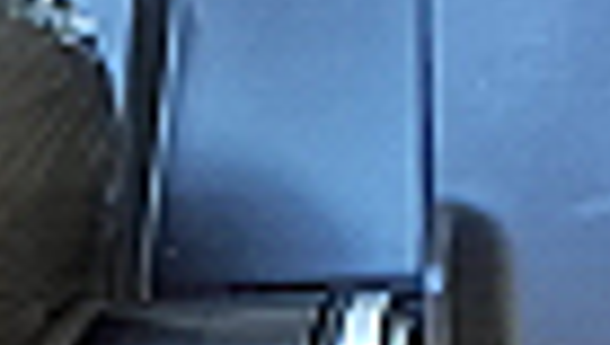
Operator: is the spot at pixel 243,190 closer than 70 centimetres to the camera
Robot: Yes
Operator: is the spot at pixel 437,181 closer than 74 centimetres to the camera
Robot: Yes
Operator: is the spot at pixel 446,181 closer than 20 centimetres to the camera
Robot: No
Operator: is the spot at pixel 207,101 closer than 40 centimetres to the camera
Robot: No
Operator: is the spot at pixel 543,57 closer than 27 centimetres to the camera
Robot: No
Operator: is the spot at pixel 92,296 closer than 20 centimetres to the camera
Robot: No
